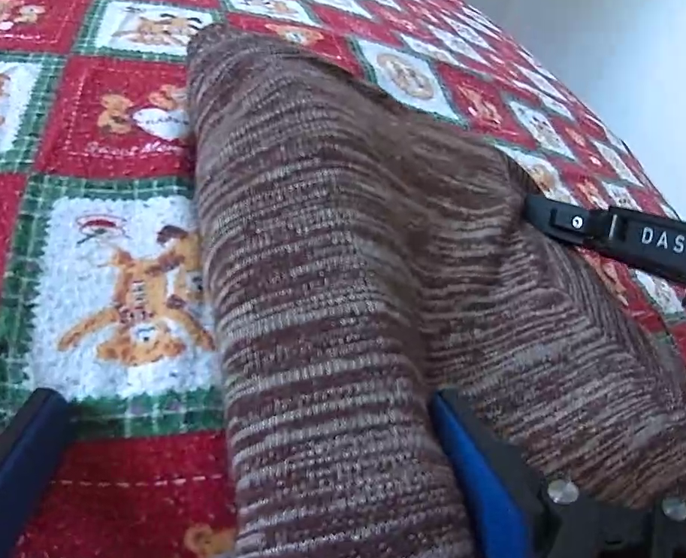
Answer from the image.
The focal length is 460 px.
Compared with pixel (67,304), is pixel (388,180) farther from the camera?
yes

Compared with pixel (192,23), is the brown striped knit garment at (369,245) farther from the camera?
no

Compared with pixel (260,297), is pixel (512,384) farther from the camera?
yes

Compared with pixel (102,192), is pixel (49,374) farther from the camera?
no

